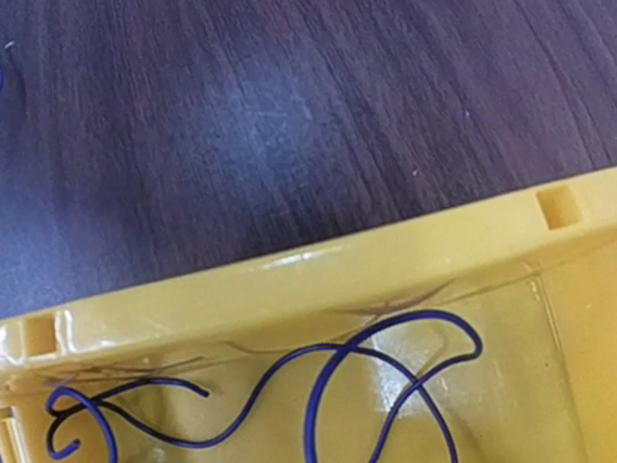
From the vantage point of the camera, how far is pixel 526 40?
168mm

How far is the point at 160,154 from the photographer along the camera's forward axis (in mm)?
167

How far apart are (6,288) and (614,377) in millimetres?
195

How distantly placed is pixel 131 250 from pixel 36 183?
5.0 cm

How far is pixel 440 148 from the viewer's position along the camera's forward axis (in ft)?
0.525

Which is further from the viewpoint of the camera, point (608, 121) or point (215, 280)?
point (608, 121)

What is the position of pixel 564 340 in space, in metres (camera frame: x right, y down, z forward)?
(0.078, 0.032, 0.138)

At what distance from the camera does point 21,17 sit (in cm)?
19.1

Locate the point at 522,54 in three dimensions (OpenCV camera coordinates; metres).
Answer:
(0.077, -0.066, 0.167)

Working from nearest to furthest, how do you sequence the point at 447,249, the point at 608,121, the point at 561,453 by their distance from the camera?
the point at 447,249 < the point at 561,453 < the point at 608,121

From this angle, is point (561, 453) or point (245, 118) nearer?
point (561, 453)

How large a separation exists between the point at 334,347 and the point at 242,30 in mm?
117

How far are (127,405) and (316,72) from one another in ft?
0.417

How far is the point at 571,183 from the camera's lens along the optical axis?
0.075 metres

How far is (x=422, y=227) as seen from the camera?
75 mm

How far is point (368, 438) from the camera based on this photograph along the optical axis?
14.0 cm

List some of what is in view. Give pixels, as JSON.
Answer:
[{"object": "thin violet-blue wire", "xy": [312, 423]}]

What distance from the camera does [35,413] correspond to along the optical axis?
0.112 metres
